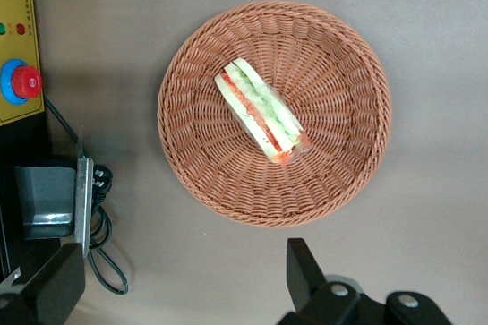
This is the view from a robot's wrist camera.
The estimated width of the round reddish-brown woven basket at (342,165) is 29.1cm.
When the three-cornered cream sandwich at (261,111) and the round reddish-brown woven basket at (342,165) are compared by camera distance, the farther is the round reddish-brown woven basket.
